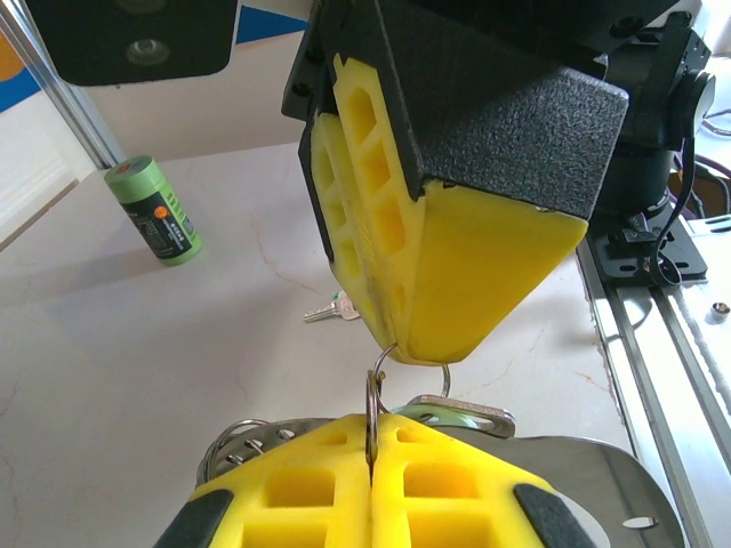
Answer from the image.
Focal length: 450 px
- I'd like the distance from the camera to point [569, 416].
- 269mm
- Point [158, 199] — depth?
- 436mm
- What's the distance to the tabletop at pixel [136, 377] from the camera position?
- 371mm
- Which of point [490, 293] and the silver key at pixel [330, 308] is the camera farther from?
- The silver key at pixel [330, 308]
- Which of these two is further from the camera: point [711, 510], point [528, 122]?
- Point [711, 510]
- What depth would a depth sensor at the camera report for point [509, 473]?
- 68mm
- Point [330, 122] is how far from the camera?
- 110mm
